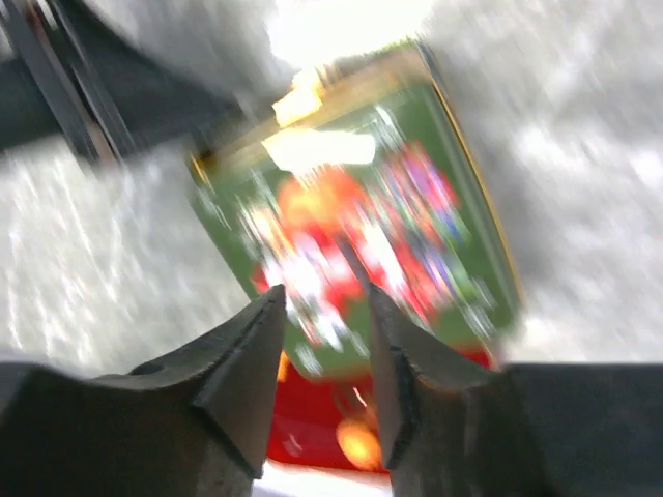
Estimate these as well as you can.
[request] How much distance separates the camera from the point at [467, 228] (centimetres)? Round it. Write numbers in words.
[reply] Twenty-two centimetres
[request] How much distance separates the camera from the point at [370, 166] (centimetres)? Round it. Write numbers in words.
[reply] Twenty-two centimetres
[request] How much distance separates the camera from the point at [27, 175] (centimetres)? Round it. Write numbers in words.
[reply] Forty centimetres
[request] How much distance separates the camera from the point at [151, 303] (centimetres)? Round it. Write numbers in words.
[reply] Forty-two centimetres
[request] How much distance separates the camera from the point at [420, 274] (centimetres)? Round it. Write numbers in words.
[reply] Twenty-four centimetres
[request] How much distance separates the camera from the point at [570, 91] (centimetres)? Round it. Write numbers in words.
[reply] Twenty-four centimetres
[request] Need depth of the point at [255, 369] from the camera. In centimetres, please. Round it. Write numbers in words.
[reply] Ten centimetres
